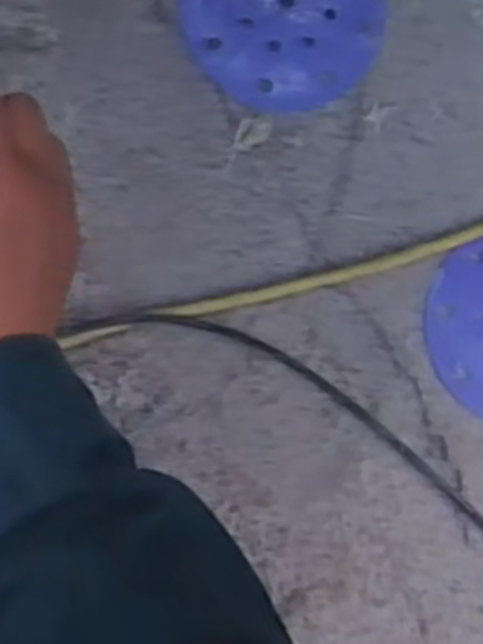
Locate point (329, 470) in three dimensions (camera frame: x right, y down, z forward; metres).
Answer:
(0.061, 0.105, 0.726)

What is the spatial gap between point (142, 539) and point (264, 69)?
41.0 cm

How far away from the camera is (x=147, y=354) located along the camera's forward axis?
2.313ft

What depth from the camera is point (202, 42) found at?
708 millimetres

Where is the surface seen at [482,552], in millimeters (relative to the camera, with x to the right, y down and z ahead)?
(170, 164, 741)

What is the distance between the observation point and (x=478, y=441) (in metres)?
0.742

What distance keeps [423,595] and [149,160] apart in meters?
0.363

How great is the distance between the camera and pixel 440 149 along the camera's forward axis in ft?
2.443

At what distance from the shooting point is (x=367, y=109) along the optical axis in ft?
2.391

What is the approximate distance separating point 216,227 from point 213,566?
337mm

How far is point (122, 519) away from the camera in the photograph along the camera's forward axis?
1.291 ft

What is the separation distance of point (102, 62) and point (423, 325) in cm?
29.0

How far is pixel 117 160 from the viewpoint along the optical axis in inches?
27.64

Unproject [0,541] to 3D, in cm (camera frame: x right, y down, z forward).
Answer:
(-9.6, 8.8, 39.9)

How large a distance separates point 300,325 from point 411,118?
0.547 ft

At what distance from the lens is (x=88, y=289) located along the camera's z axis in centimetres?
70.2

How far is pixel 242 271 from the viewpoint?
0.717 meters

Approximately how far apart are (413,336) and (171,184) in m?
0.202
